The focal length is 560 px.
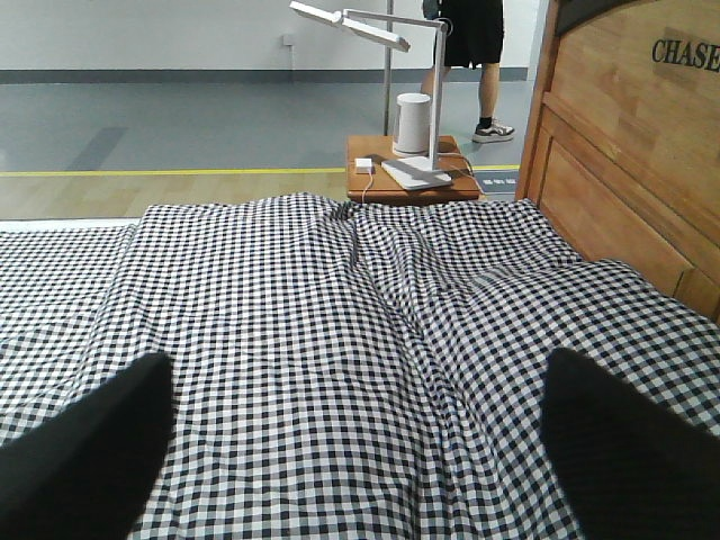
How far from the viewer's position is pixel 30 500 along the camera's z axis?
6.9 centimetres

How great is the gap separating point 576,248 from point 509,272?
0.730 feet

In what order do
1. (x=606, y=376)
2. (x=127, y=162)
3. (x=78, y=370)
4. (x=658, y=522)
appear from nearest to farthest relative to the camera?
(x=658, y=522) < (x=606, y=376) < (x=78, y=370) < (x=127, y=162)

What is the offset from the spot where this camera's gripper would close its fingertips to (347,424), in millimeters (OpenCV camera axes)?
(-20, 209, 652)

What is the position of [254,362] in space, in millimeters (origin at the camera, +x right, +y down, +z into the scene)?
(-170, 176, 887)

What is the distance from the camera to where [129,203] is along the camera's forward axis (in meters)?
2.796

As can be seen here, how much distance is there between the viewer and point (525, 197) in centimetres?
157.1

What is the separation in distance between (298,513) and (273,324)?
0.375 m

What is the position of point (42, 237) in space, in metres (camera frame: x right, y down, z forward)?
(-0.802, -0.038, 1.403)

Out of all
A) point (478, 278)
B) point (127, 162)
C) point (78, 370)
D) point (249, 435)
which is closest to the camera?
point (249, 435)

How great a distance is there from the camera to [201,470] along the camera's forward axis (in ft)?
2.332

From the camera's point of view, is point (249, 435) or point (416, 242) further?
point (416, 242)

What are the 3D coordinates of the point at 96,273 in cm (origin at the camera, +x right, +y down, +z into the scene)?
(-59.9, 4.7, 126.0)

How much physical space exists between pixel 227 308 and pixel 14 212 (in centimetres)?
226.9

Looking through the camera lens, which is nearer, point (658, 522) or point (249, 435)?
point (658, 522)

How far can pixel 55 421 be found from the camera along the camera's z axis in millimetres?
85

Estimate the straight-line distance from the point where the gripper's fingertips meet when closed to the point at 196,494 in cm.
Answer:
65.1

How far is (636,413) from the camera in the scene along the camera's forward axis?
0.090 meters

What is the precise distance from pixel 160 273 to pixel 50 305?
244 mm

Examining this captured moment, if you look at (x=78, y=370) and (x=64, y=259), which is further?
(x=64, y=259)

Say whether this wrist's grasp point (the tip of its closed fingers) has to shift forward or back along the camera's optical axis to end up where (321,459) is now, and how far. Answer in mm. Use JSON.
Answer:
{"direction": "forward", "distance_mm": 600}

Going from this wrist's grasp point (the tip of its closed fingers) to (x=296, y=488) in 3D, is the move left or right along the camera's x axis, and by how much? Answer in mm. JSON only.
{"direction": "left", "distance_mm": 80}

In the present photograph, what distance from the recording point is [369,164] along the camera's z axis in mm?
1796

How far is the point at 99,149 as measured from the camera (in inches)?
135.32

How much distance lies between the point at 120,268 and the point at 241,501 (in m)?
0.673

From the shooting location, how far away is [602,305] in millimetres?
846

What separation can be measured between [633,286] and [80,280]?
1110 millimetres
